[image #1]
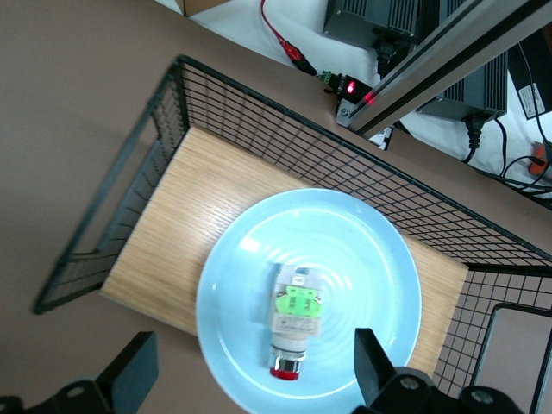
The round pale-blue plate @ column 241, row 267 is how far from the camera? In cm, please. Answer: Around 27.0 cm
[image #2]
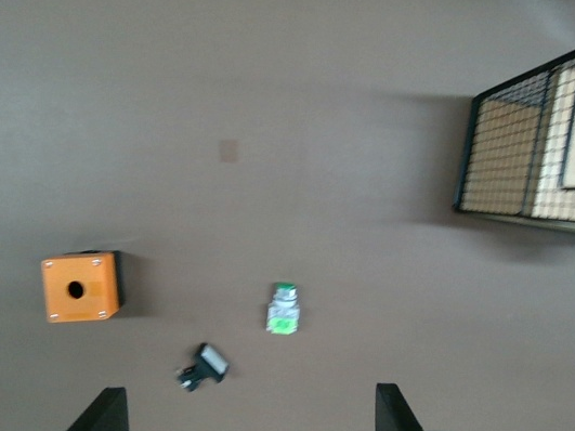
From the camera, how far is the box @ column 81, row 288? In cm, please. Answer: Around 49.6 cm
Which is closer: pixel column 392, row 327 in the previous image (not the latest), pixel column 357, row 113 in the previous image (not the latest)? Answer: Pixel column 392, row 327 in the previous image (not the latest)
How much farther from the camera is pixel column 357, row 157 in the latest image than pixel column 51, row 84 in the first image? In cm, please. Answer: 16.5 cm
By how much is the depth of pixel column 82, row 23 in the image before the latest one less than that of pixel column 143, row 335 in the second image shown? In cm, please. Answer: 14.6 cm
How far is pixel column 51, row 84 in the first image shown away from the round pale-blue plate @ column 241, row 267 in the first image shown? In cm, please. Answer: Around 34.0 cm
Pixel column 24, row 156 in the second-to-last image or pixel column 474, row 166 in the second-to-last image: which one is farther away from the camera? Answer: Pixel column 474, row 166 in the second-to-last image
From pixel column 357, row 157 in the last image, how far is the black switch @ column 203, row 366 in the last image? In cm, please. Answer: Around 34.2 cm
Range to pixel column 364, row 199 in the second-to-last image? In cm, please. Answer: Around 29.3 cm
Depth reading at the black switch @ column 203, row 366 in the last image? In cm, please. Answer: Around 53.5 cm
